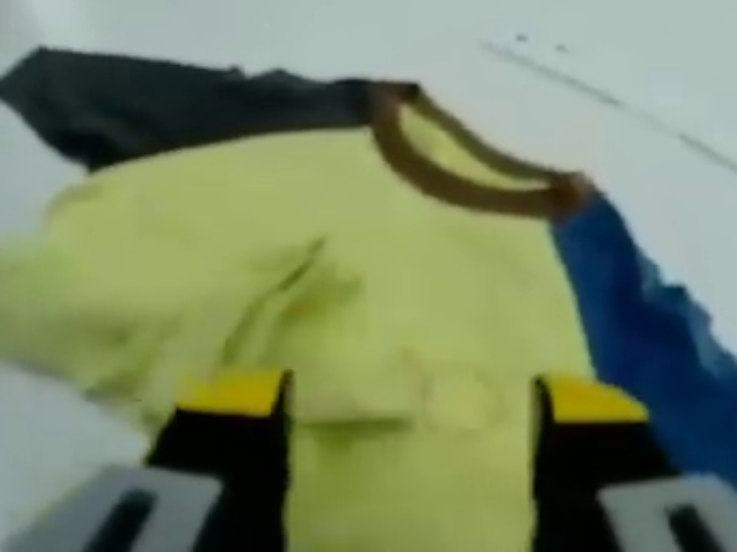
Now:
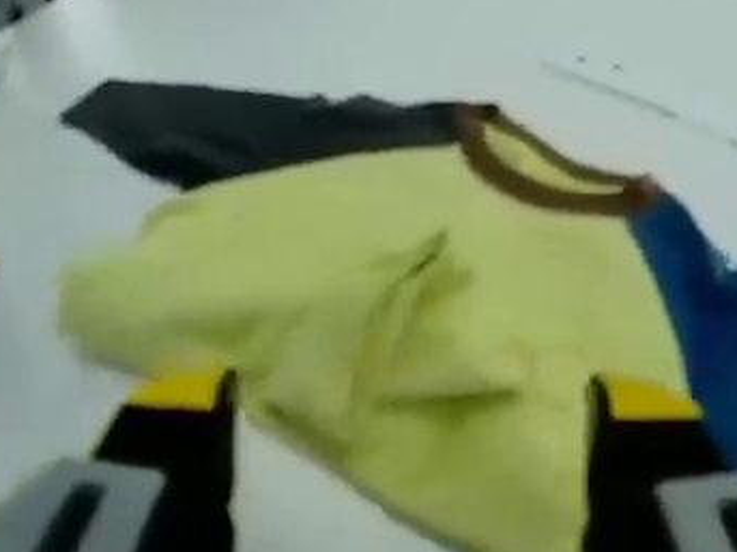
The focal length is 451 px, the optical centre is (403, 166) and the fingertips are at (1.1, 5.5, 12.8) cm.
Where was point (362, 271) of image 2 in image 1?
[244, 274]
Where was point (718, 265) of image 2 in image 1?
[648, 276]
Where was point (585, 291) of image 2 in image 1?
[494, 304]
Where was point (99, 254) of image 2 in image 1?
[6, 241]
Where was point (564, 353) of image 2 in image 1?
[464, 375]
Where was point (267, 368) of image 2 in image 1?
[141, 381]
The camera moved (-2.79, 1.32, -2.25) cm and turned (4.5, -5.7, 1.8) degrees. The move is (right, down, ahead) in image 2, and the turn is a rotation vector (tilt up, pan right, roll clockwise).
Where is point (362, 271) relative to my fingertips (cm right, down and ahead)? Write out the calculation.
In image 1: (244, 274)
Lens distortion: too large to triangulate
Depth: about 21.9 cm
Right of the camera = (x - centre x) * depth / focal length = (362 - 403) * 21.9 / 451 = -2.0 cm
Down from the camera = (y - centre y) * depth / focal length = (271 - 166) * 21.9 / 451 = 5.1 cm
From the fingertips = (right, down, depth) - fingertips = (-2.0, 5.1, 21.9) - (1.1, 5.5, 12.8) = (-3.1, -0.4, 9.1) cm
Between the fingers? no
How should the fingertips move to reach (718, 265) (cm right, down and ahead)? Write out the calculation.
In image 1: (648, 276)
Lens distortion: too large to triangulate
Depth: about 19.8 cm
Right of the camera: about 17.1 cm
Down from the camera: about 5.4 cm
From the fingertips = (right, down, depth) - fingertips = (17.1, 5.4, 19.8) - (1.1, 5.5, 12.8) = (16.0, -0.1, 7.0) cm
Between the fingers? no
